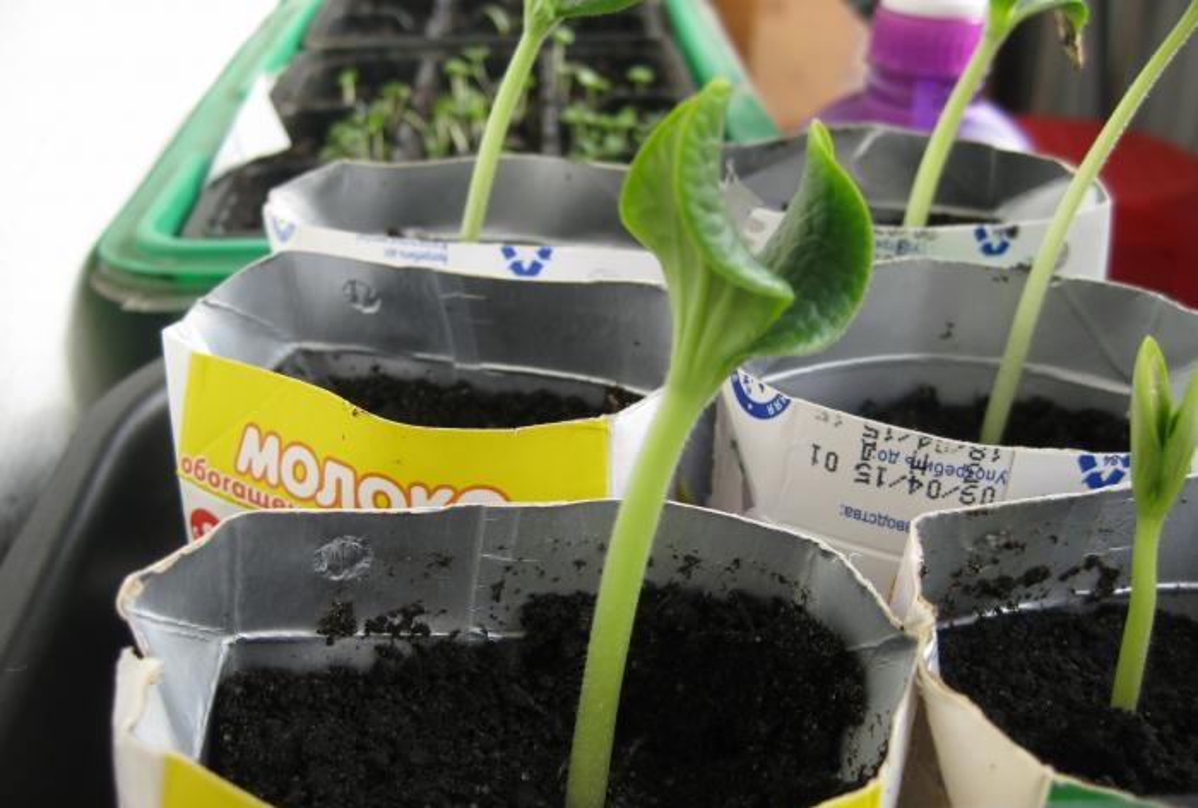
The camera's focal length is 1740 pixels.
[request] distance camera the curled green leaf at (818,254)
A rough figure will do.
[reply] The camera is 228 mm from the curled green leaf at (818,254).
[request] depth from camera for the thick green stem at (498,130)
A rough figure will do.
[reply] It's 318 mm away.
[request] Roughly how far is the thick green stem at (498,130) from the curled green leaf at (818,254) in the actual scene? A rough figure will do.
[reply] It's about 106 mm.
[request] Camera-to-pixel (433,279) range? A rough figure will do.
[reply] About 323 mm from the camera.
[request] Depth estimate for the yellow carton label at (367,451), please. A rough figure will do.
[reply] The camera is 286 mm from the yellow carton label at (367,451).
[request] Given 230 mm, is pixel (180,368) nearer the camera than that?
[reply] no
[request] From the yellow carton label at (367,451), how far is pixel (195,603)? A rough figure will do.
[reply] It's about 43 mm.
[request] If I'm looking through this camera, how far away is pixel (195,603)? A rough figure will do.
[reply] It's 256 mm away.
